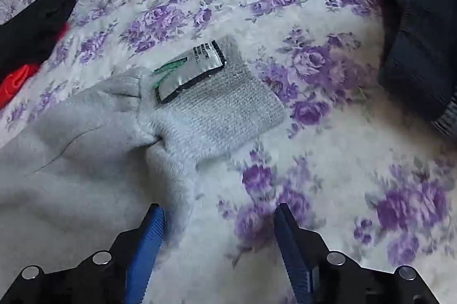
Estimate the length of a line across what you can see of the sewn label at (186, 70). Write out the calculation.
Physical size ≈ 5.4 cm
Endpoints: (154, 90), (220, 50)
Size in the image = √((220 − 154)² + (90 − 50)²) = 77 px
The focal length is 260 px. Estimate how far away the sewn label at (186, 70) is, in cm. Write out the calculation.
Depth = focal length × physical size / size in the image = 260 × 5.4 / 77 = 18.2 cm
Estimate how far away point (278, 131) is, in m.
0.137
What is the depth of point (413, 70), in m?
0.096
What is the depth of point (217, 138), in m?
0.144
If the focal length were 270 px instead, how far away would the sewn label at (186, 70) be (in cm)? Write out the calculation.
Depth = focal length × physical size / size in the image = 270 × 5.4 / 77 = 18.9 cm
